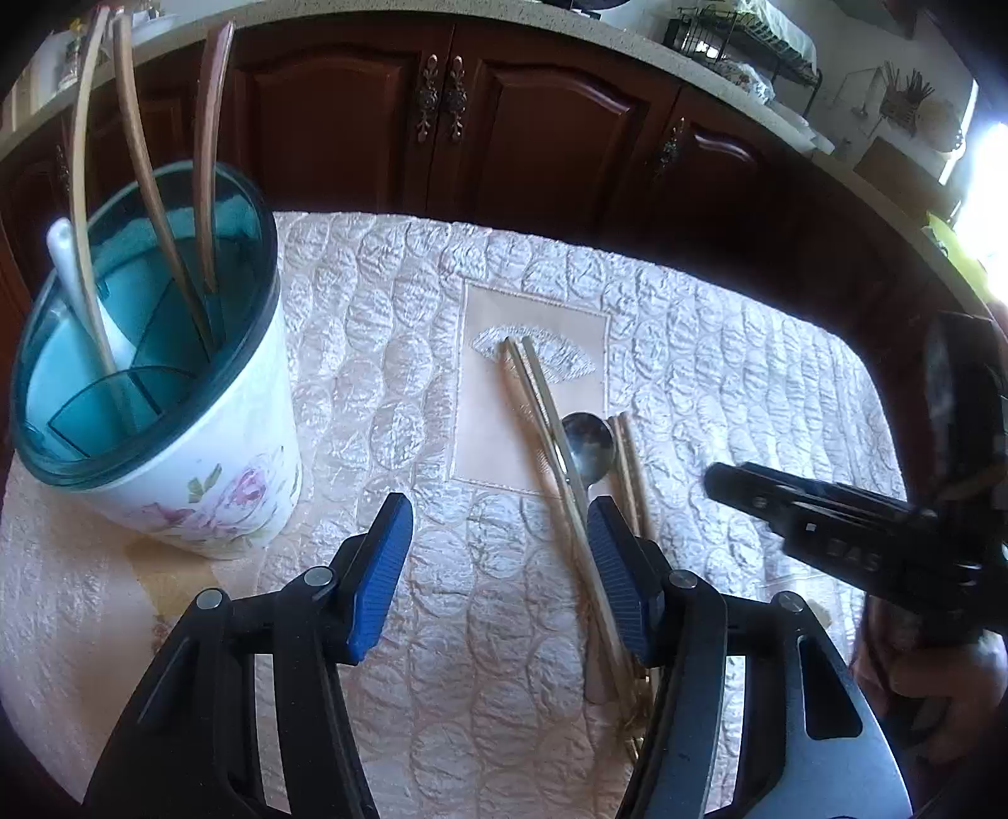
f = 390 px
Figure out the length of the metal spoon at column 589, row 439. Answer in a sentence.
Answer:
It measures roughly 1.5 in.
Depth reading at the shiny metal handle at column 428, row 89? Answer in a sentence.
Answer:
Its depth is about 17.2 in.
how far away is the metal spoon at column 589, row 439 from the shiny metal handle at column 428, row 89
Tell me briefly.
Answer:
22.8 in
